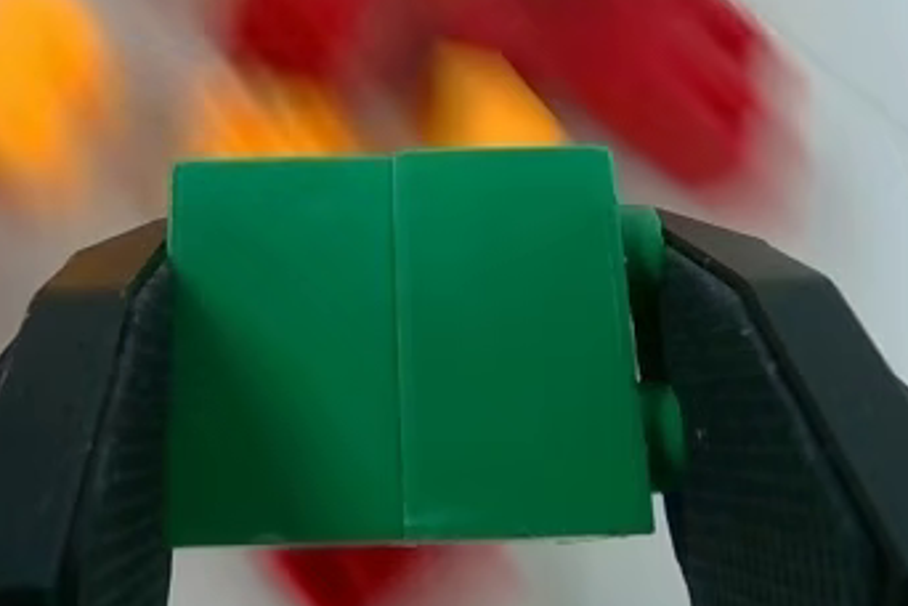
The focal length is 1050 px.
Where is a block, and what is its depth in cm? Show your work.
Pixel: (407, 336)
Edges: (397, 158), (412, 541)
Size in pixels = sqrt((412 - 397)**2 + (541 - 158)**2) = 383 px
Actual size ~ 3.1 cm
Depth = focal length * actual size / size in pixels = 1050 * 3.1 / 383 = 8.5 cm
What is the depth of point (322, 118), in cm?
19.3
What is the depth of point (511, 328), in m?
0.085
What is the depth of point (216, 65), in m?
0.199
